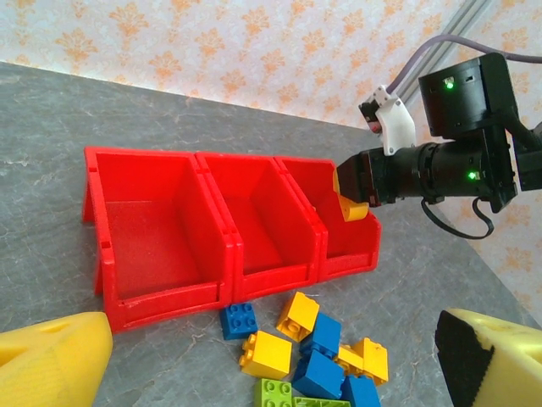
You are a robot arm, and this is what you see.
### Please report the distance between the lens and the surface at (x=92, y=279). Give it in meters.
0.329

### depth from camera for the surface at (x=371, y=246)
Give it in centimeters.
48.8

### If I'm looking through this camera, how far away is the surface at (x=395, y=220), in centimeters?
66.5

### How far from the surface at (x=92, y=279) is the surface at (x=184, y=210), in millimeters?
130

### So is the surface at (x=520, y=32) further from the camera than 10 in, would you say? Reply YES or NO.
YES.

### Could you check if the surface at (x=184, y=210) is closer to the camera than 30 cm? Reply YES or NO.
NO.

